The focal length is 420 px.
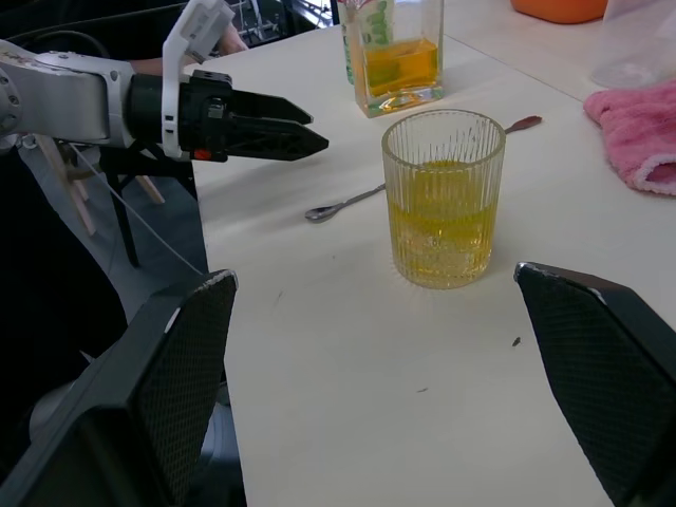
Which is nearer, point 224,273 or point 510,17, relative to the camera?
point 224,273

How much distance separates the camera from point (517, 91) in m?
0.46

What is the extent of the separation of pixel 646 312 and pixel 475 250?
0.624ft

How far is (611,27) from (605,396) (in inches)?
18.74

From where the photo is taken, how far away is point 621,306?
0.07 m

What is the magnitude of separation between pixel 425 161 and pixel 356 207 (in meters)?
0.09

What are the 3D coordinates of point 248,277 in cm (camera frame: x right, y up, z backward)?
(-6.5, -2.0, -30.6)

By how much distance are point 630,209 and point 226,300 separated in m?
0.32

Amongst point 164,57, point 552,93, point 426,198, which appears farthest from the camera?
point 552,93

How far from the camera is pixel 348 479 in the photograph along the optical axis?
19.8 centimetres

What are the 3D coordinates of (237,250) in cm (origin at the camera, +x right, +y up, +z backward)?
(-7.9, -0.1, -32.8)

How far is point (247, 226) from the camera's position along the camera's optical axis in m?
0.35

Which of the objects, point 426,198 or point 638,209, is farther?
point 638,209

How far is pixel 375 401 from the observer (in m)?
0.22

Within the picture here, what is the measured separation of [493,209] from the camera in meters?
0.25

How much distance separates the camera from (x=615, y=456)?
7.0 cm

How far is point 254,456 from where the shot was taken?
0.21 meters

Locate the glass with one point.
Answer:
[442,199]
